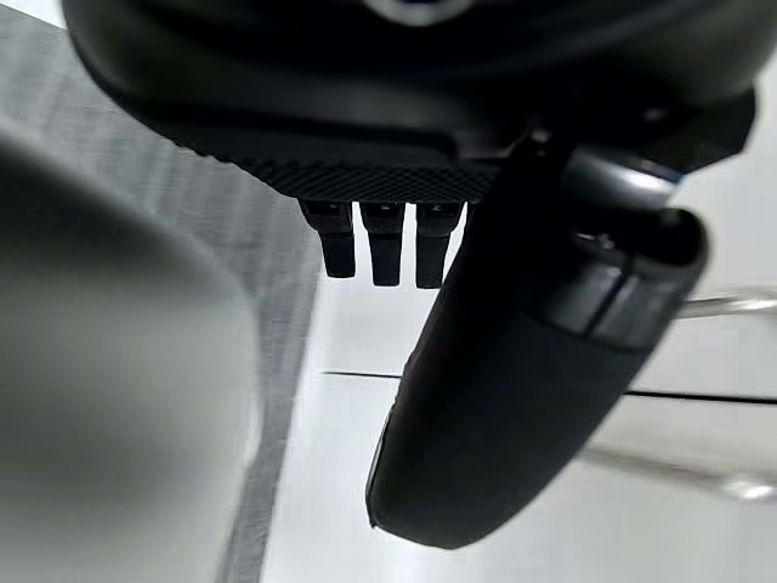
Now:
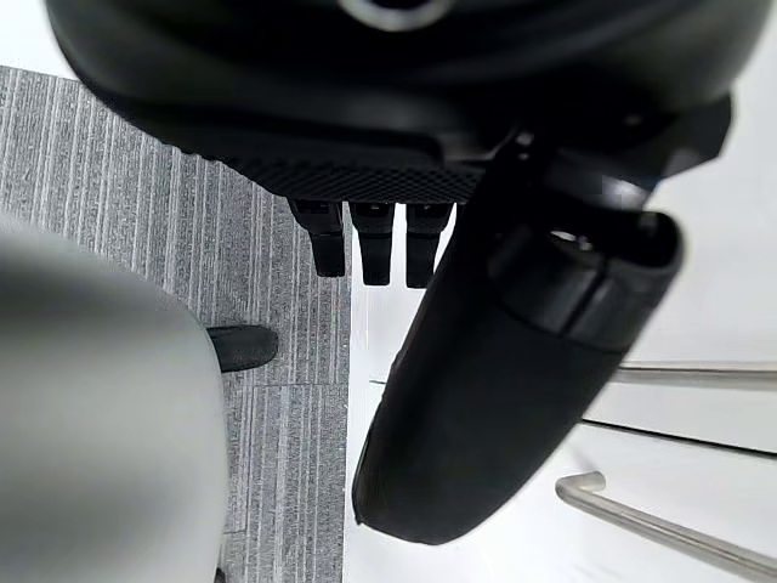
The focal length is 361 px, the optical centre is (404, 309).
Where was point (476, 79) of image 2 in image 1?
on the gripper
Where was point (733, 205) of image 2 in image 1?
hidden
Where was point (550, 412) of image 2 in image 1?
on the gripper
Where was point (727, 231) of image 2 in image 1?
hidden
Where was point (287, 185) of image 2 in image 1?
on the gripper
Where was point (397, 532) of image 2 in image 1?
on the gripper
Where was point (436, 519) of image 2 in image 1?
on the gripper
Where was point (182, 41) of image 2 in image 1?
on the gripper
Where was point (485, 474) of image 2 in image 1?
on the gripper
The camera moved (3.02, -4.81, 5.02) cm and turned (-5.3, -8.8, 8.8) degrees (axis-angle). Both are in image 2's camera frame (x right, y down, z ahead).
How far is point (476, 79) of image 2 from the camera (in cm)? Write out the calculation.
Match in image 1: it moves with the camera, so can't triangulate
Depth by eye ≈ 4.2 cm
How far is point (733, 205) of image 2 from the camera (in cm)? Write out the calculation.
Match in image 1: hidden, so can't triangulate
Depth by eye ≈ 13.8 cm
